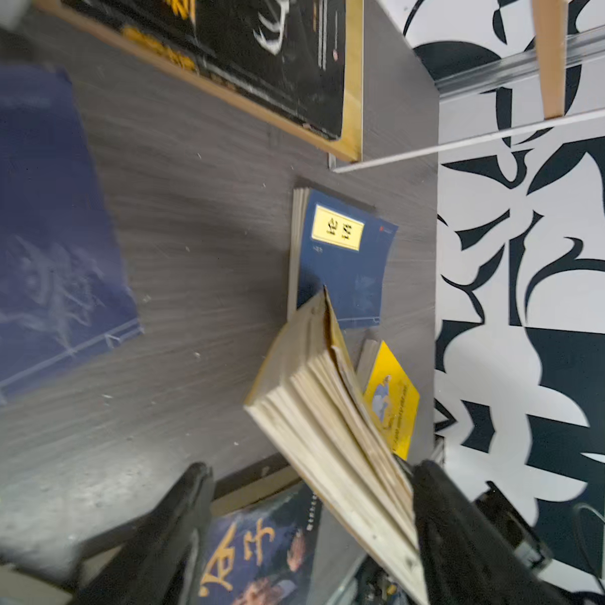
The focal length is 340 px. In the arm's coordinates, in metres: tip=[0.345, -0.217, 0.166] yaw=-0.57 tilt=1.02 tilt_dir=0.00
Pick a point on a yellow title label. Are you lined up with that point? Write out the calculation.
Yellow title label: at (336, 230)
Where the gripper would land if lowered vertically: (78, 391)
Error right in the image ≈ 0.231 m
Error up in the image ≈ 0.112 m
Image right, in the arm's axes = (cos(yaw), sin(yaw)) = (cos(-0.57), sin(-0.57)) = (0.842, -0.540)
Image up, in the arm's axes = (-sin(yaw), cos(yaw)) = (0.540, 0.842)
Move = error right · image right + error up · image up = 0.231 · (0.842, -0.540) + 0.112 · (0.540, 0.842) = (0.255, -0.030) m
New position = tip + move = (0.345, -0.217) + (0.255, -0.030) = (0.600, -0.247) m
Length of the move = √(0.255² + (-0.030)²) = 0.257 m
Lined up (within 0.02 m)? 0.257 ≥ 0.02, so no
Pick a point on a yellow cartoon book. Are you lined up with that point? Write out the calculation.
Yellow cartoon book: at (390, 398)
Where the gripper would land if lowered vertically: (78, 391)
Error right in the image ≈ 0.389 m
Error up in the image ≈ -0.092 m
Image right, in the arm's axes = (cos(yaw), sin(yaw)) = (cos(-0.57), sin(-0.57)) = (0.842, -0.540)
Image up, in the arm's axes = (-sin(yaw), cos(yaw)) = (0.540, 0.842)
Move = error right · image right + error up · image up = 0.389 · (0.842, -0.540) + (-0.092) · (0.540, 0.842) = (0.278, -0.288) m
New position = tip + move = (0.345, -0.217) + (0.278, -0.288) = (0.623, -0.505) m
Length of the move = √(0.278² + (-0.288)²) = 0.400 m
Lined up (within 0.02 m)? 0.400 ≥ 0.02, so no
